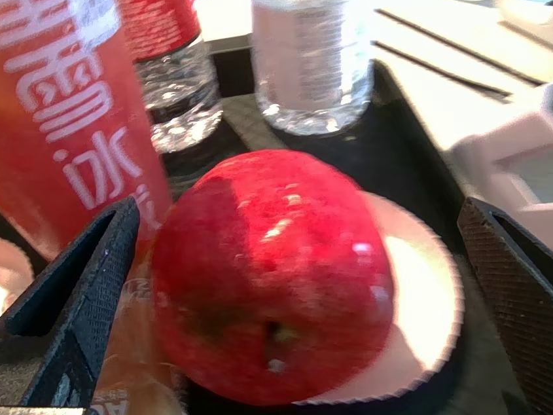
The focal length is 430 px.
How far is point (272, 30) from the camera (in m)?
0.222
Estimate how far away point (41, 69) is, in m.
0.117
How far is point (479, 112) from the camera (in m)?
0.275
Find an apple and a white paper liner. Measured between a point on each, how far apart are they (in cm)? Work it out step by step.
Apple: pixel (272, 288), depth ≈ 10.7 cm
White paper liner: pixel (414, 356), depth ≈ 14.8 cm
Offset in the image plane ≈ 5.7 cm
Depth offset = 14.8 − 10.7 = 4.1 cm
Total distance = √(offset in the image plane² + depth offset²) = √(5.7² + 4.1²) = 7.0 cm
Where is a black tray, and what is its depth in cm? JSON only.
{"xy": [466, 410], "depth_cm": 14.5}
